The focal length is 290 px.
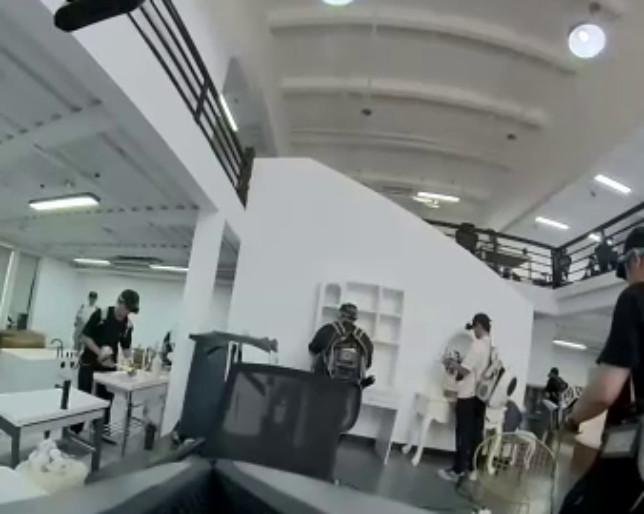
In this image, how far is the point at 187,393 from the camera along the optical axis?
2.15 metres

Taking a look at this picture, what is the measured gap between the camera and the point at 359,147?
7.87m

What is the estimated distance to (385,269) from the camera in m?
3.91

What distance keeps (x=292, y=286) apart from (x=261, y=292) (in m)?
0.41

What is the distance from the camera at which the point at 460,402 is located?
10.578 ft

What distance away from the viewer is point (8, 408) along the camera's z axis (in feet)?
2.38

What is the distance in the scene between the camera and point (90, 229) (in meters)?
4.18

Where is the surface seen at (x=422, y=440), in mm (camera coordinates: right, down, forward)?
(1314, 2034, 3095)

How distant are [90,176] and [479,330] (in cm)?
502.0

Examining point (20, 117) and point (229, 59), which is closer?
point (20, 117)

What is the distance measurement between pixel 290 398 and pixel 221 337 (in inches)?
59.16

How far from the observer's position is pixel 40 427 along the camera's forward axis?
786 mm

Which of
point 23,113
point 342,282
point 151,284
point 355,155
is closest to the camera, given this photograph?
point 23,113

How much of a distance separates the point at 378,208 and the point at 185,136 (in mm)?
2682

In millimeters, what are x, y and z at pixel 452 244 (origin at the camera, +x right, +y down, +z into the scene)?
(1764, -202, 4116)

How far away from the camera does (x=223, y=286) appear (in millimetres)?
6001

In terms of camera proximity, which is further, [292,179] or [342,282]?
[292,179]

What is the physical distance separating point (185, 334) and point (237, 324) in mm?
1018

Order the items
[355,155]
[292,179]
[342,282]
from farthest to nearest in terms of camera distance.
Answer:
[355,155] → [292,179] → [342,282]

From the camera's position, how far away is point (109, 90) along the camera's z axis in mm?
1389

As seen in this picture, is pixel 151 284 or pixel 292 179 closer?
pixel 292 179

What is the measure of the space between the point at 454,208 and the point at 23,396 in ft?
34.48

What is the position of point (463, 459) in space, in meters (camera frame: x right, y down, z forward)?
(1.766, 2.095, 2.831)
